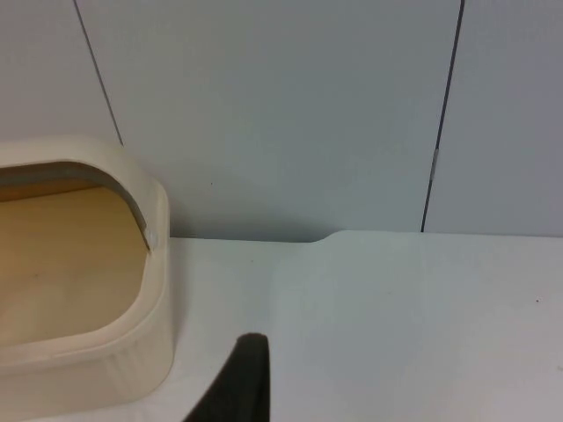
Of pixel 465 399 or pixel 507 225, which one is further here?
pixel 507 225

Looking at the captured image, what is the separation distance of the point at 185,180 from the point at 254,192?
0.098 meters

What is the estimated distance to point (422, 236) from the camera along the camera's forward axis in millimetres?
753

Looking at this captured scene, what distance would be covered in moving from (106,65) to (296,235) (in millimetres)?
345

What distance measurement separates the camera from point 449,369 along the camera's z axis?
0.599 meters

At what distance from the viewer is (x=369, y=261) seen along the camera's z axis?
2.373 ft

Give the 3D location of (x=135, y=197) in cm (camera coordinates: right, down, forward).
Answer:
(-14.4, -2.9, 53.6)

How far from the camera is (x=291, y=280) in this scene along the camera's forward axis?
0.706 metres

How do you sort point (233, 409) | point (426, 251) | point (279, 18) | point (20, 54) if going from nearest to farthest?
point (233, 409) → point (279, 18) → point (20, 54) → point (426, 251)

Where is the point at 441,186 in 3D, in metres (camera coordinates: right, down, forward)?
(0.208, -0.051, 0.698)

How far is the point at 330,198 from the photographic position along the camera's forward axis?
733 mm

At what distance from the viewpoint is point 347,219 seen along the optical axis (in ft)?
2.488

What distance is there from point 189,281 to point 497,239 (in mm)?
423

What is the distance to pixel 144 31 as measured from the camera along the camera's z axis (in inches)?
23.23

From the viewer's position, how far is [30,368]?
491mm

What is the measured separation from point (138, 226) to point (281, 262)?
0.795 feet

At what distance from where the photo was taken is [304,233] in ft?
2.592

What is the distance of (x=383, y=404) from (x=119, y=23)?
499 mm

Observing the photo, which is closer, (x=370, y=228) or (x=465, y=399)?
(x=465, y=399)

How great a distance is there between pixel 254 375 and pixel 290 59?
0.543 meters

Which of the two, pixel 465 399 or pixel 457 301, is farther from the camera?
pixel 457 301

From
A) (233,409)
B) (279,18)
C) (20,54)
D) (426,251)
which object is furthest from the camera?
(426,251)

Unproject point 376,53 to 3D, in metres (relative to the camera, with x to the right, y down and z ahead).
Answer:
(0.102, -0.185, 0.576)
